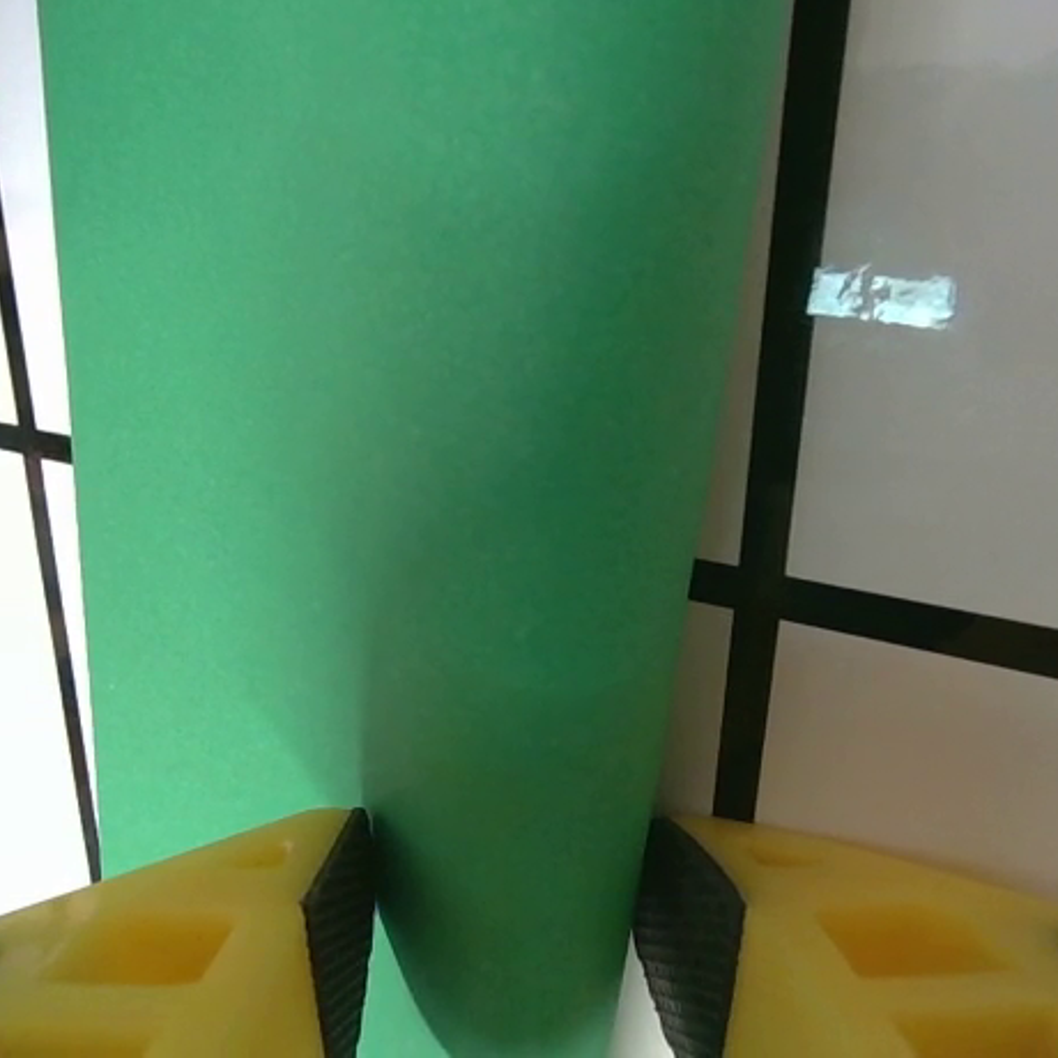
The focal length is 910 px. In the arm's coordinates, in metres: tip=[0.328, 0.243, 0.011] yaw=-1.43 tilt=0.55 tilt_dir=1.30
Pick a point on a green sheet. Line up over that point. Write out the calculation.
Green sheet: at (403, 217)
Where the gripper would land: (523, 851)
Offset right in the picture ≈ -0.006 m
Offset up in the picture ≈ 0.062 m
Picture right, in the arm's axes = (cos(yaw), sin(yaw)) = (cos(-1.43), sin(-1.43)) = (0.140, -0.990)
Picture up, in the arm's axes = (-sin(yaw), cos(yaw)) = (0.990, 0.140)
Move = offset right * picture right + offset up * picture up = -0.006 * (0.140, -0.990) + 0.062 * (0.990, 0.140) = (0.061, 0.015) m
Goal = tip + move = (0.328, 0.243) + (0.061, 0.015) = (0.389, 0.258) m
Distance to move = sqrt(0.061^2 + 0.015^2) = 0.063 m
Lined up already (within 0.02 m)? 0.063 >= 0.02, so no
